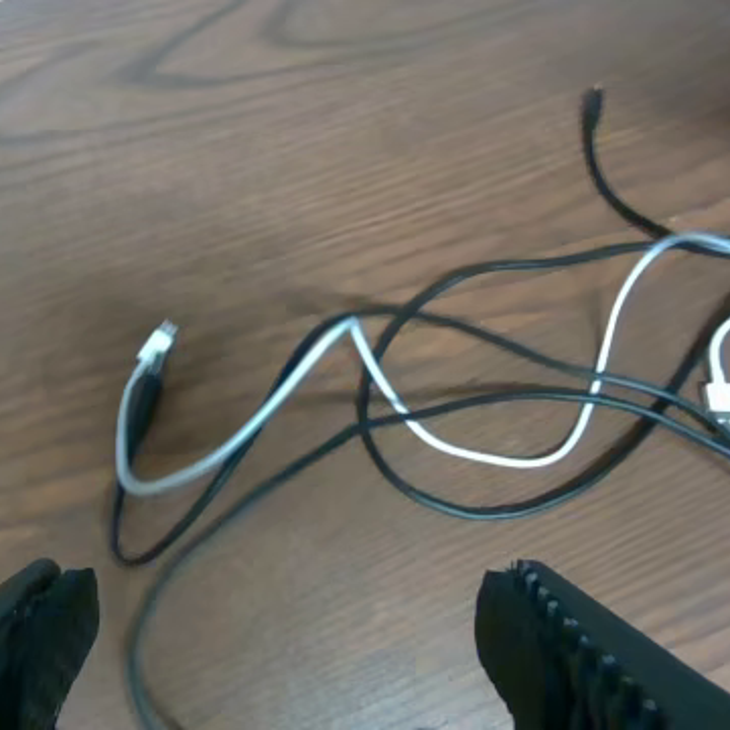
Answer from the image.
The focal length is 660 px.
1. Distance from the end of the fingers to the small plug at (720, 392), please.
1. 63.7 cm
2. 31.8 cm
2.
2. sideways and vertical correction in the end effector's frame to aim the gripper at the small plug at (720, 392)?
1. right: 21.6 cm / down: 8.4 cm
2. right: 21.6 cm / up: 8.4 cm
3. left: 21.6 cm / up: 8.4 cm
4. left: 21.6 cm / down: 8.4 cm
1.
